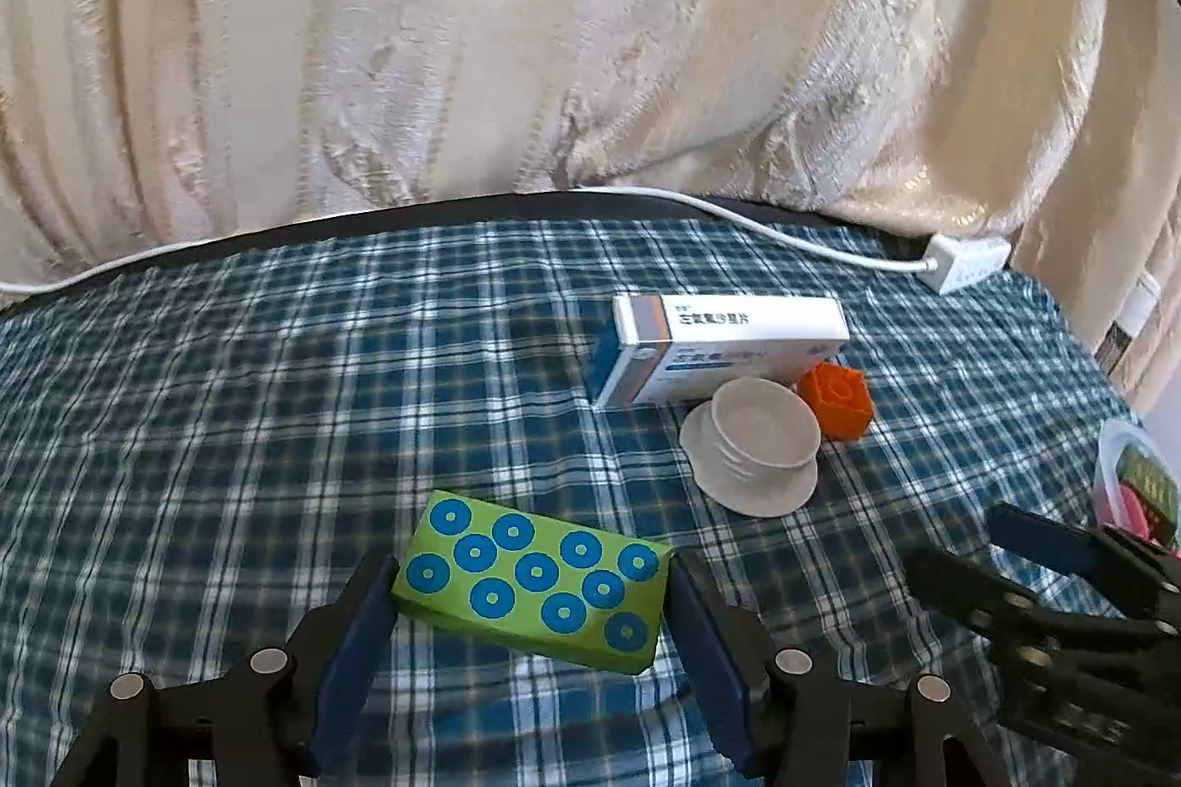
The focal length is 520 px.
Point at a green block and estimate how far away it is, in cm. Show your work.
Location: (534, 582)
Endpoints: (405, 552), (661, 613)
Apparent size = √((661 − 405)² + (613 − 552)²) = 263 px
Real size ≈ 5.9 cm
Distance from the camera = focal length × real size / apparent size = 520 × 5.9 / 263 = 11.7 cm
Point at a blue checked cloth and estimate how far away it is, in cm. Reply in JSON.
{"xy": [142, 469], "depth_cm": 19.8}
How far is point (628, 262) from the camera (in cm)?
31.7
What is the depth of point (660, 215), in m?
0.364
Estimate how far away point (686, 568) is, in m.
0.105
